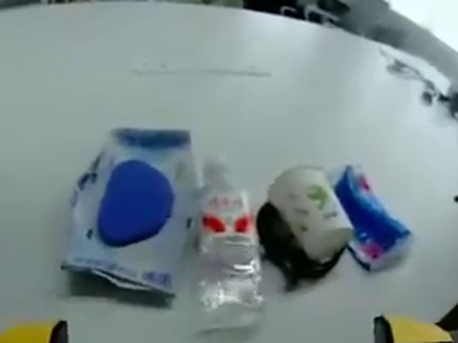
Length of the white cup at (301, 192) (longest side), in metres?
Approximately 0.097 metres.
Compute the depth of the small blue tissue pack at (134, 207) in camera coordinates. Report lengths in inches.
Approximately 12.3 inches.
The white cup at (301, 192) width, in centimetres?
Approximately 5.5 centimetres.
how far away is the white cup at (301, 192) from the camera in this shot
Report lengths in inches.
Approximately 11.7 inches.
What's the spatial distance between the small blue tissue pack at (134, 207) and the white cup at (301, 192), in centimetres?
Approximately 16.9 centimetres.
